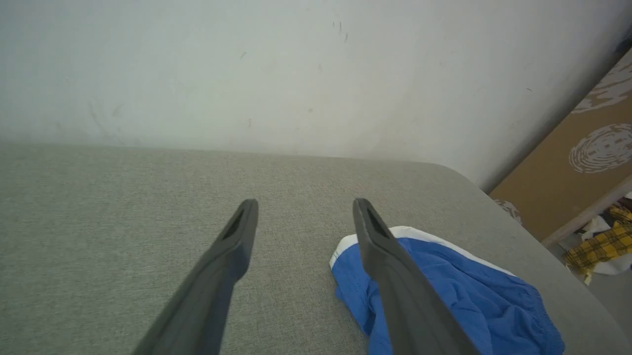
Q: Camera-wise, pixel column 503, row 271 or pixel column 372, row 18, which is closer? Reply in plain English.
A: Pixel column 503, row 271 is nearer the lens.
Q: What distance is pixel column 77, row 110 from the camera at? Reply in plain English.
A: Somewhere near 15.5 inches.
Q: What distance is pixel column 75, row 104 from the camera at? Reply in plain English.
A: Depth: 15.2 inches.
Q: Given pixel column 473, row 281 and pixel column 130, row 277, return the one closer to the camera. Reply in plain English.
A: Looks like pixel column 130, row 277.
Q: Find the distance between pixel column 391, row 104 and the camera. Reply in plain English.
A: I'd estimate 23.5 inches.
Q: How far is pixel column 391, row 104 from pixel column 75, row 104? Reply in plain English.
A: About 24.3 inches.
